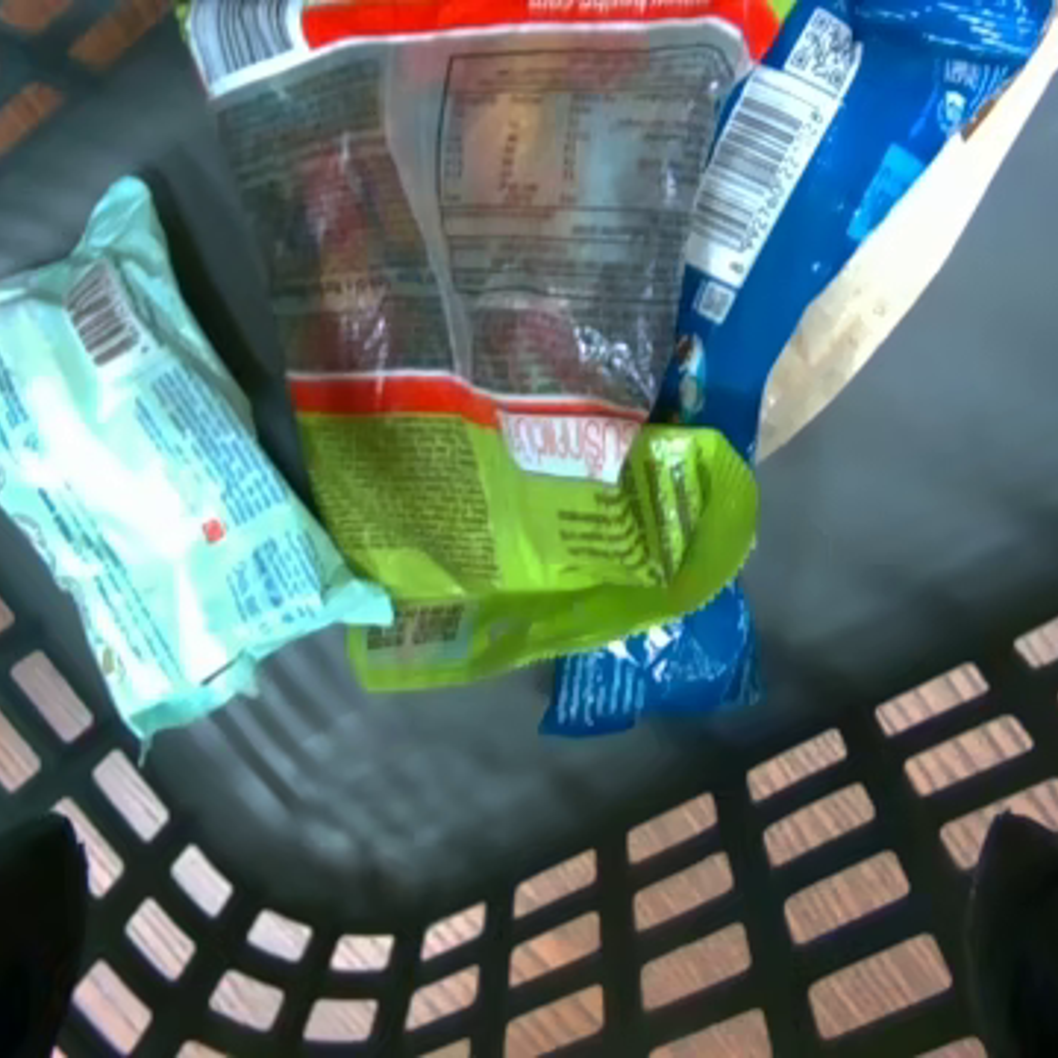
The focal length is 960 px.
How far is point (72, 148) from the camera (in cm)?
23.4
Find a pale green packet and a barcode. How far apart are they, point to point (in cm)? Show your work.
Pale green packet: pixel (80, 398), depth ~ 23.0 cm
Barcode: pixel (92, 304), depth ~ 23.0 cm
Gap in the image plane ~ 2.3 cm
Depth gap = 23.0 - 23.0 = 0.0 cm
Distance = sqrt(gap in the image plane**2 + depth gap**2) = sqrt(2.3**2 + 0.0**2) = 2.3 cm
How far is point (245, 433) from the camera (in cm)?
23.3
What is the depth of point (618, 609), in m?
0.200
